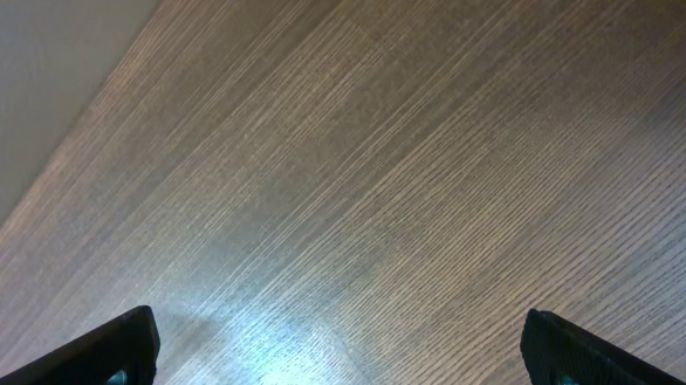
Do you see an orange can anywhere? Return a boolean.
false
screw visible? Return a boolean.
false
What distance is the point at (341, 215) from the camera at? A rough figure will do.
That's 0.27 meters.
Give the depth of the table near (212, 142) relative to the camera. A rough figure will do.
Depth: 0.31 meters.
Say the depth of the point at (595, 355). A rough figure will do.
Maybe 0.07 meters.
